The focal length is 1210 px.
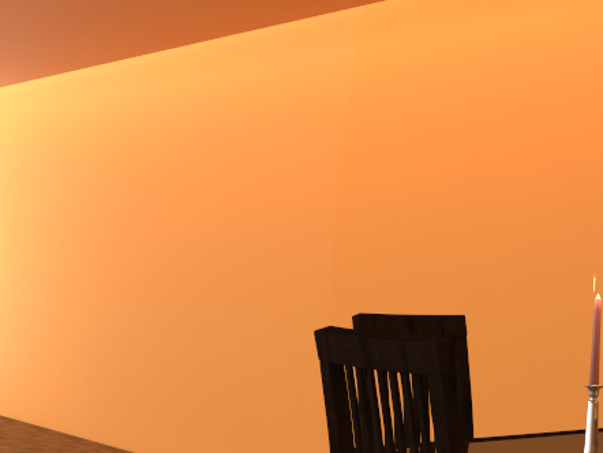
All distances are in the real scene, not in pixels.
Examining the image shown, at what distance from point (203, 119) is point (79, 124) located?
122cm

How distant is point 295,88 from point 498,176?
1227 millimetres

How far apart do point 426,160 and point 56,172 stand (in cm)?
296

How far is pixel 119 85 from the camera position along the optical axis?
239 inches

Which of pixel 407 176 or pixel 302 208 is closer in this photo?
pixel 407 176

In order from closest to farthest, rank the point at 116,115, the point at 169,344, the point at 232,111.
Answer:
1. the point at 232,111
2. the point at 169,344
3. the point at 116,115

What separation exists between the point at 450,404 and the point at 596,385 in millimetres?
487

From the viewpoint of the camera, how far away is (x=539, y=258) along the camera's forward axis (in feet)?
12.2

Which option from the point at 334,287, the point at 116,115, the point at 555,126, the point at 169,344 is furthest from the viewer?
the point at 116,115

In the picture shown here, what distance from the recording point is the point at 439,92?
414 centimetres

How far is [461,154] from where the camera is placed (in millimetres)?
4032

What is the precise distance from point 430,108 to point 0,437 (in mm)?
3156

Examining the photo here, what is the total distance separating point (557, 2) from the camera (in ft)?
12.2

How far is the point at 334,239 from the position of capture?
180 inches

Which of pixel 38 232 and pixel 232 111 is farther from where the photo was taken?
pixel 38 232

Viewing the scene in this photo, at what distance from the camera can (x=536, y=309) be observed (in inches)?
146

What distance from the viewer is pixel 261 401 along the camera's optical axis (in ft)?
16.2

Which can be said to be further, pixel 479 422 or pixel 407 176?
pixel 407 176

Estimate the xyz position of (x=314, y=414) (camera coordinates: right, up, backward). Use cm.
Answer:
(5, -72, -463)

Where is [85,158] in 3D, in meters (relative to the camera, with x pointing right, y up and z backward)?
(-1.08, 0.33, -6.33)

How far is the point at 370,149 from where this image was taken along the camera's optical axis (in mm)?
4437

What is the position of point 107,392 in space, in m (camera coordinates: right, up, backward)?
(-0.94, -0.81, -6.04)

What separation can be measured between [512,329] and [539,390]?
0.74 ft
